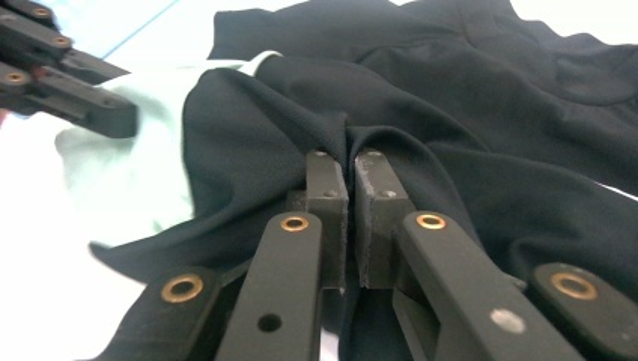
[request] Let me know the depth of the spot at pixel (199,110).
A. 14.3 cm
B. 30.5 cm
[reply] A.
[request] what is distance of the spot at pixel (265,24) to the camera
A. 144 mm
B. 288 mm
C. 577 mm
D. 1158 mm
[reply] B.
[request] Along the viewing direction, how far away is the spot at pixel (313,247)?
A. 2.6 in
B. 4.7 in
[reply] A.
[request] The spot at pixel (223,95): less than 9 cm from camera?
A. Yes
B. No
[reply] B.
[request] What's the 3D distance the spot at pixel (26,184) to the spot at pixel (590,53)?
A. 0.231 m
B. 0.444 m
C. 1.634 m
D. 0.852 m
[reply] B.
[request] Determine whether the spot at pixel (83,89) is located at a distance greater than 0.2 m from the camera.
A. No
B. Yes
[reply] A.
